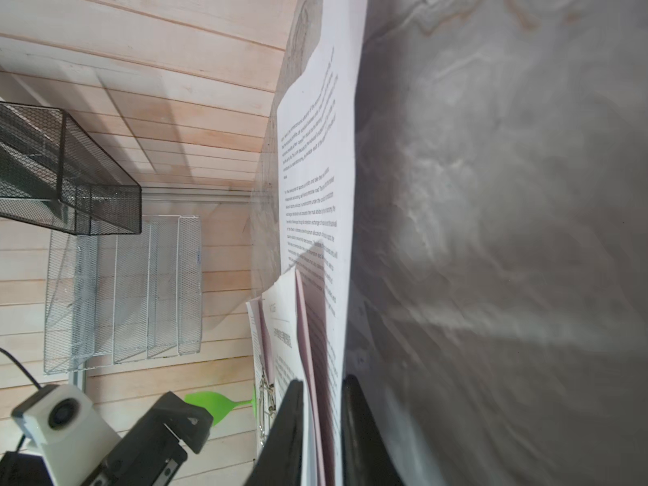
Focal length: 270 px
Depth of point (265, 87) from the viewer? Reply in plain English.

37.3 cm.

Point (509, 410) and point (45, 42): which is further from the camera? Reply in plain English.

Point (45, 42).

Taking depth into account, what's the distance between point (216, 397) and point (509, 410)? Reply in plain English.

Roughly 76.1 cm.

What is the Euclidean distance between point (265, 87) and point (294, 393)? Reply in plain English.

Close to 38.7 cm.

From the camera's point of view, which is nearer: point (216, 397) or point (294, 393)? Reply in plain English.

Point (294, 393) is closer.

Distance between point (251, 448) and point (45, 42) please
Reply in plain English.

Roughly 93.9 cm.

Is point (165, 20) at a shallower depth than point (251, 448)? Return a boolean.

true

